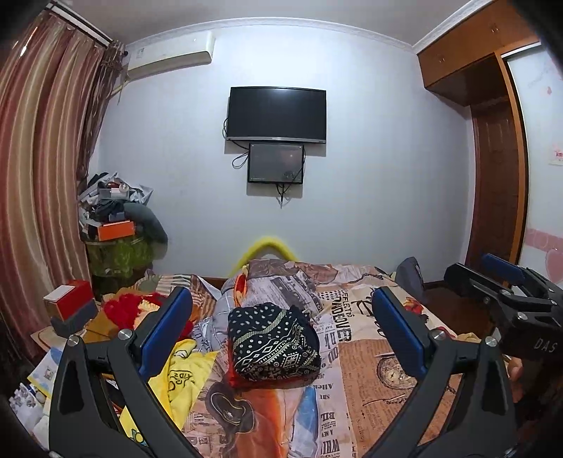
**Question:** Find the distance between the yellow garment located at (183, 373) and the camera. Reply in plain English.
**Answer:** The yellow garment located at (183, 373) has a depth from the camera of 0.37 m.

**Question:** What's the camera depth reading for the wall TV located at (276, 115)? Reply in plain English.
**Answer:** The wall TV located at (276, 115) appears at a camera distance of 1.41 m.

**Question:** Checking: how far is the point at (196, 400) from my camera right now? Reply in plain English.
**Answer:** The estimated depth of the point at (196, 400) from the camera is 0.30 m.

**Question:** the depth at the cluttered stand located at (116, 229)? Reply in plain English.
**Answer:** Relative to the camera, the cluttered stand located at (116, 229) sits at a depth of 1.10 m.

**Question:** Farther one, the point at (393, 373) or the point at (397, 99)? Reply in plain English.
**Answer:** Of the point at (393, 373) and the point at (397, 99), the more remote from the camera is the point at (397, 99).

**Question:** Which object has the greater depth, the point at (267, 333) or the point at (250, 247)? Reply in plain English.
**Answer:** From the camera's viewpoint, the farther of the point at (267, 333) and the point at (250, 247) is the point at (250, 247).

